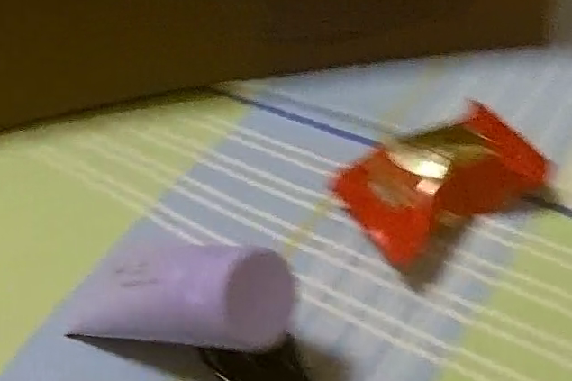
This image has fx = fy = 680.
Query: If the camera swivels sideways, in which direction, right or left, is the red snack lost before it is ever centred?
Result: left
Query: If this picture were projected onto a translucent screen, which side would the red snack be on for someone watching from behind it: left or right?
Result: left
